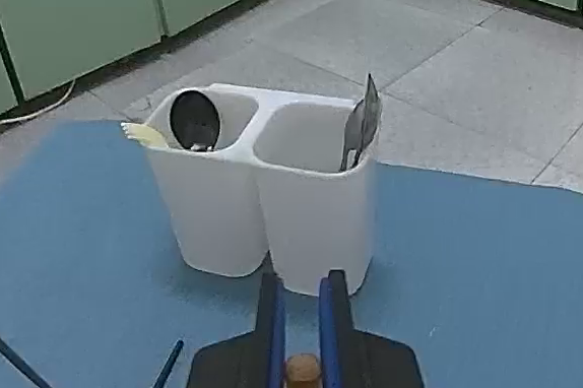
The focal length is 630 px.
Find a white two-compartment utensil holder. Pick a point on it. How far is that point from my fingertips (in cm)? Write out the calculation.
Where the fingertips would meet: at (305, 302), depth ≈ 12.9 cm
White two-compartment utensil holder: at (268, 188), depth ≈ 38.1 cm
Ahead = object depth - fingertip depth = 38.1 - 12.9 = 25.2 cm
Right of the fingertips ≈ -2.1 cm
Down from the fingertips ≈ -0.1 cm
Straight-line distance = √(ahead² + right² + down²) = √(25.2² + (-2.1)² + (-0.1)²) = 25.3 cm
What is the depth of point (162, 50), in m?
1.909
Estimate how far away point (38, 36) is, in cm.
156.1
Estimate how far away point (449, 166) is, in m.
1.340
